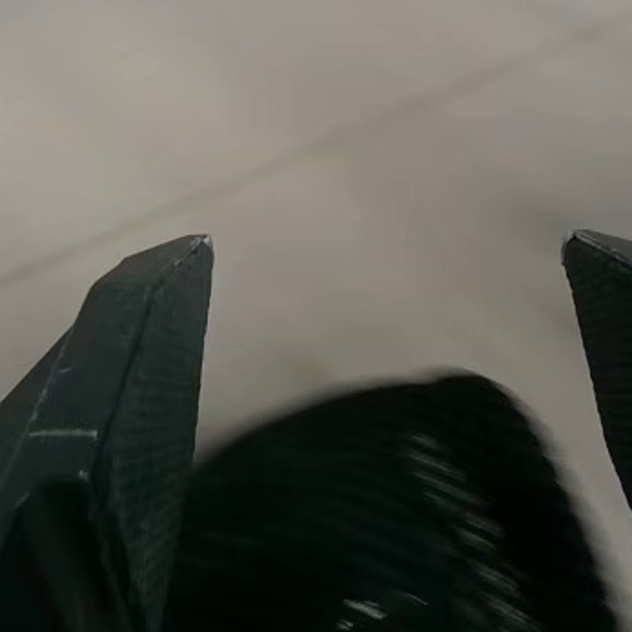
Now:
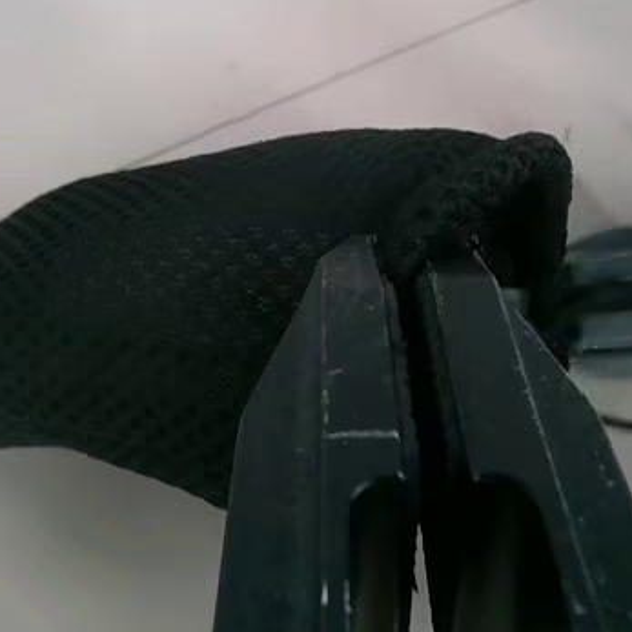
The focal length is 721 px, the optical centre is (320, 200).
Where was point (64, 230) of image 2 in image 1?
moved
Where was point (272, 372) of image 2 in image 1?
on the gripper
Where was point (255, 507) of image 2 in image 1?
on the gripper
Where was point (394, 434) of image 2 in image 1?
on the gripper
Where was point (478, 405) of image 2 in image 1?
on the gripper
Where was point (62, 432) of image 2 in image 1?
out of view
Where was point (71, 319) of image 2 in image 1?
out of view
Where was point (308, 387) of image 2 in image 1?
on the gripper
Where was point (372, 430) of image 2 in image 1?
on the gripper
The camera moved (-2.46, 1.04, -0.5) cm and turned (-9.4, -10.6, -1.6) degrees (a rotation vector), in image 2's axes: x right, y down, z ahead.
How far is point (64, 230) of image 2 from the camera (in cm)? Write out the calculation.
Match in image 1: it moved, so can't triangulate
Depth ≈ 13.8 cm
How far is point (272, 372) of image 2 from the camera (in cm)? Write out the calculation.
Match in image 1: it moves with the camera, so can't triangulate
Depth ≈ 7.0 cm
